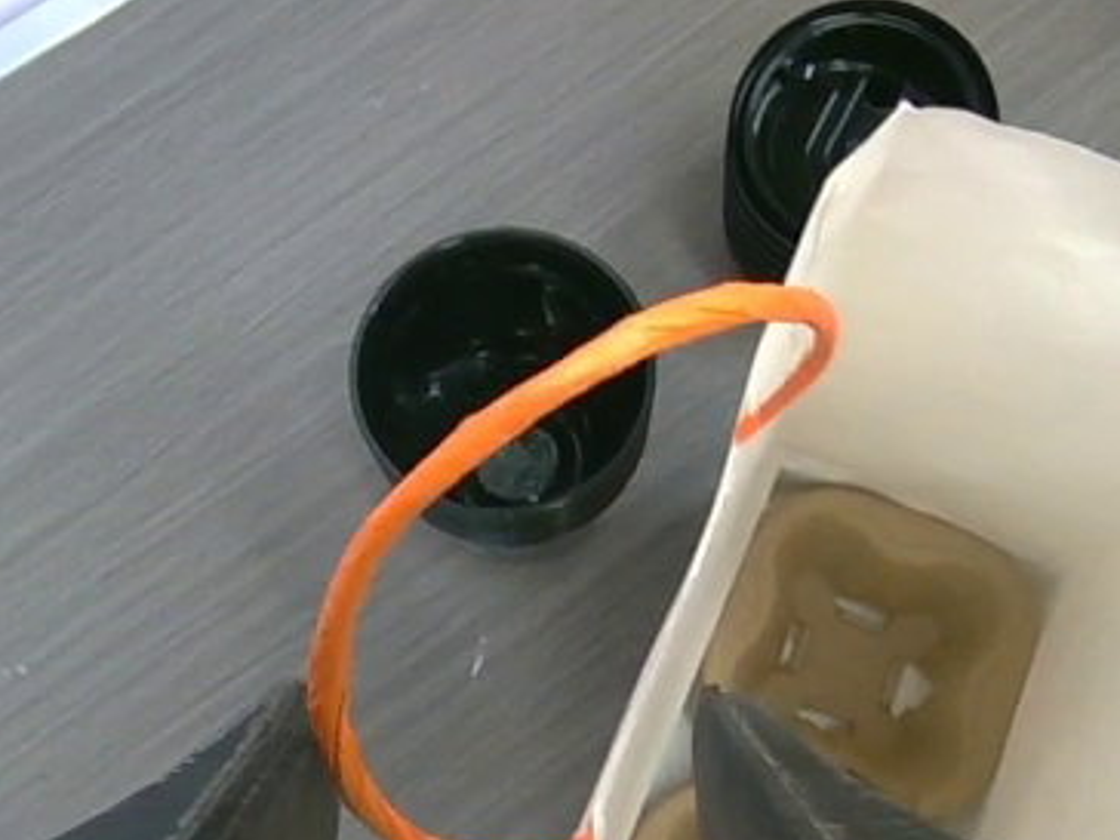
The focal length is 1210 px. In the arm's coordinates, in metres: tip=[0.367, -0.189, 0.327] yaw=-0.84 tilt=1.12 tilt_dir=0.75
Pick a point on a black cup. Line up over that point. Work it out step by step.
Black cup: pixel (829, 78)
Going straight down, the gripper lands at: (562, 815)
Gap right in the picture ~ 0.096 m
Gap up in the picture ~ 0.245 m
Picture right, in the arm's axes = (cos(yaw), sin(yaw)) = (cos(-0.84), sin(-0.84)) = (0.667, -0.745)
Picture up, in the arm's axes = (-sin(yaw), cos(yaw)) = (0.745, 0.667)
Move = gap right * picture right + gap up * picture up = 0.096 * (0.667, -0.745) + 0.245 * (0.745, 0.667) = (0.247, 0.092) m
Target = tip + move = (0.367, -0.189) + (0.247, 0.092) = (0.614, -0.097) m
Length of the move = sqrt(0.247**2 + 0.092**2) = 0.264 m
Lined up already (within 0.02 m)? 0.264 >= 0.02, so no
